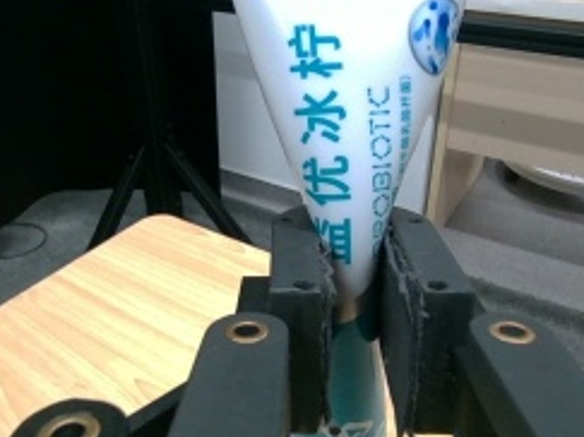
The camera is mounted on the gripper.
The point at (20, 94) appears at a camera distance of 136.3 centimeters.
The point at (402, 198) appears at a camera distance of 152.6 centimeters.
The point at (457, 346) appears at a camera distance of 7.4 centimeters.
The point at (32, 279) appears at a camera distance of 145.7 centimeters.
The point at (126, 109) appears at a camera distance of 166.5 centimeters.
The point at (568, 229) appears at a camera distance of 162.4 centimeters.
